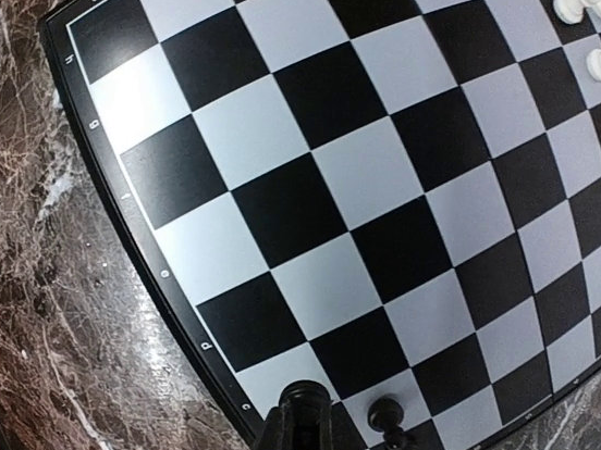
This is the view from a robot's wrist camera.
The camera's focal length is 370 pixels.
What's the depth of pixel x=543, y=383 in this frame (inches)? ~5.8 inches
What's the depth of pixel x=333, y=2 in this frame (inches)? ~4.8 inches
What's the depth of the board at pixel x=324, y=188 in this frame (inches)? ~5.1 inches
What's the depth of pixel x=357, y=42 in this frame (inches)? ~4.9 inches
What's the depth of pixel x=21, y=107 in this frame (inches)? ~5.3 inches
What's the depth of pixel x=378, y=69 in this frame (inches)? ~5.0 inches
